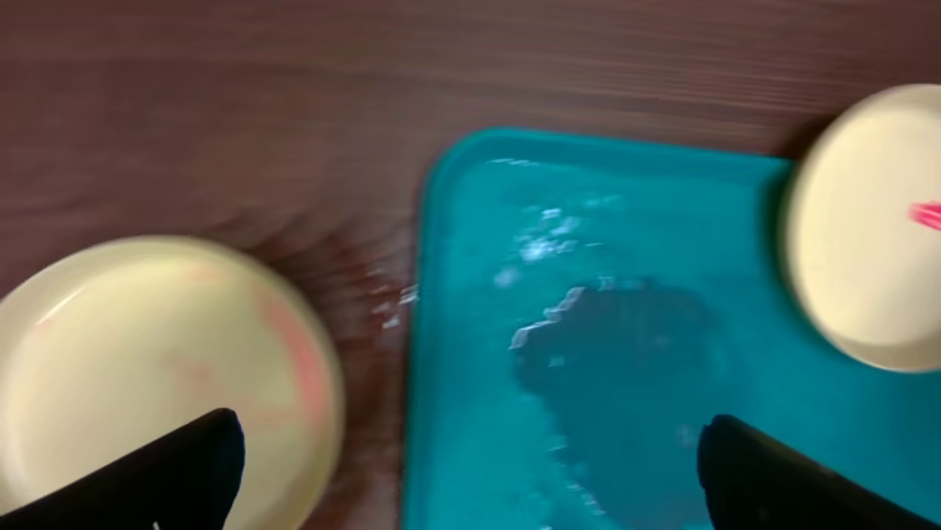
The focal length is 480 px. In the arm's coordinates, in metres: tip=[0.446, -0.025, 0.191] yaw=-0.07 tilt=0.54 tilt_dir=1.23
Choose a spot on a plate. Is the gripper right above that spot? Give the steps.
Plate: pixel (863, 212)
Where the gripper would land: (417, 342)
Gap right in the image ≈ 0.301 m
Gap up in the image ≈ 0.088 m
Image right, in the arm's axes = (cos(yaw), sin(yaw)) = (cos(-0.07), sin(-0.07)) = (0.998, -0.070)
Image up, in the arm's axes = (-sin(yaw), cos(yaw)) = (0.070, 0.998)
Move = gap right × image right + gap up × image up = 0.301 × (0.998, -0.070) + 0.088 × (0.070, 0.998) = (0.307, 0.067) m
Target = tip + move = (0.446, -0.025) + (0.307, 0.067) = (0.753, 0.042) m
Length of the move = √(0.307² + 0.067²) = 0.314 m
Lined up (within 0.02 m)? 0.314 ≥ 0.02, so no
